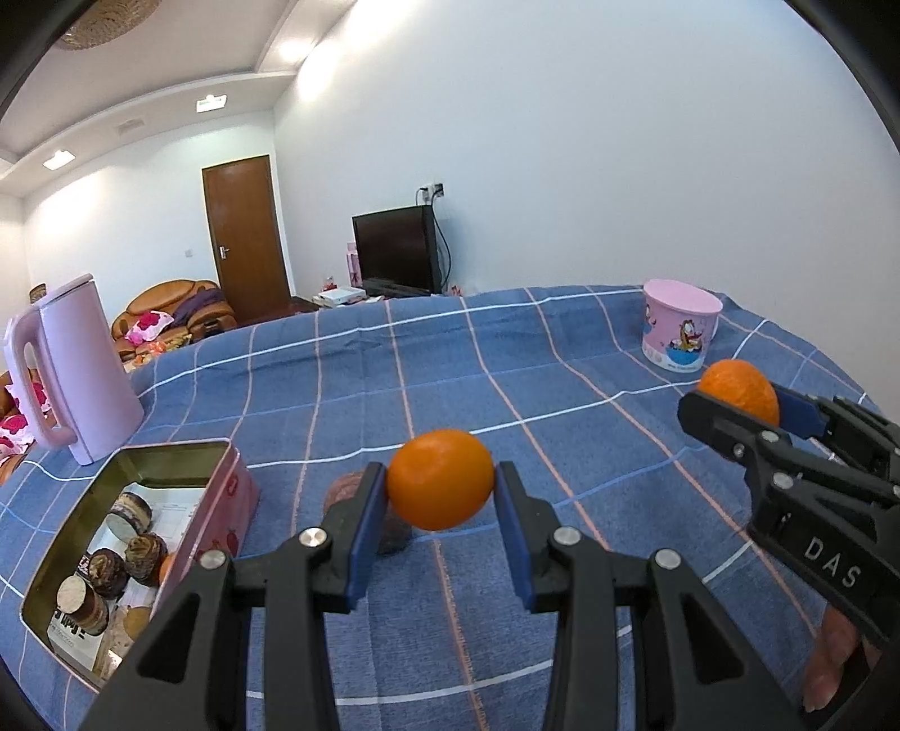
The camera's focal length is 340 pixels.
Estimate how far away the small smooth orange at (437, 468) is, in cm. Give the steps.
True size ≈ 3.3 cm
Edges: (427, 432), (454, 527)
Size in the image = sqrt((454 - 427)^2 + (527 - 432)^2) = 99 px
Depth = focal length * true size / size in the image = 340 * 3.3 / 99 = 11.3 cm
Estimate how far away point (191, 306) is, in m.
2.649
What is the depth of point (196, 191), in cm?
275.4
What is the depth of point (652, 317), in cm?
33.1
